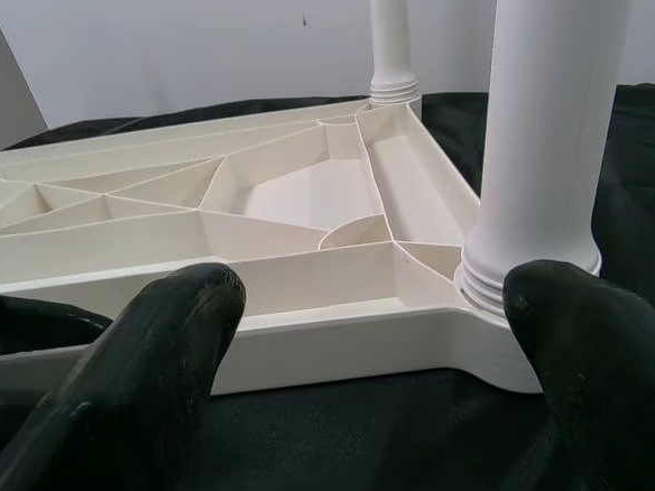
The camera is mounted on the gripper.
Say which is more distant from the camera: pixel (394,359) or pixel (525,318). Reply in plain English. For pixel (394,359) versus pixel (525,318), the deeper object is pixel (394,359).
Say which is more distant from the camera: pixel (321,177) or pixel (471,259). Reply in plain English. For pixel (321,177) versus pixel (471,259), the deeper object is pixel (321,177).
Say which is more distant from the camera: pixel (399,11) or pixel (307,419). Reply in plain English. For pixel (399,11) versus pixel (307,419), the deeper object is pixel (399,11).
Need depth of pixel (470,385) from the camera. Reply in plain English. Pixel (470,385) appears at a camera distance of 17.3 centimeters.
